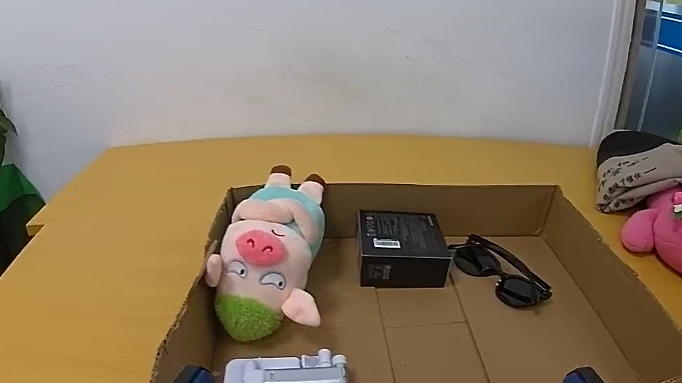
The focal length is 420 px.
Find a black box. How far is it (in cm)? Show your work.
Position in the image: (400, 246)
Edges: (359, 249), (448, 249)
Apparent size = 448 − 359 = 89 px
Actual size ≈ 10.1 cm
Depth = focal length × actual size / apparent size = 420 × 10.1 / 89 = 47.7 cm
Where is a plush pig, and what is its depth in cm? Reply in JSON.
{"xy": [272, 240], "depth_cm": 35.5}
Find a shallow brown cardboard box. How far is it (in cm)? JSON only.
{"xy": [456, 377], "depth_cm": 36.4}
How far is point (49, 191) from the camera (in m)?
0.878
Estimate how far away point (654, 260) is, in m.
0.570
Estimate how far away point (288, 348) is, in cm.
37.7
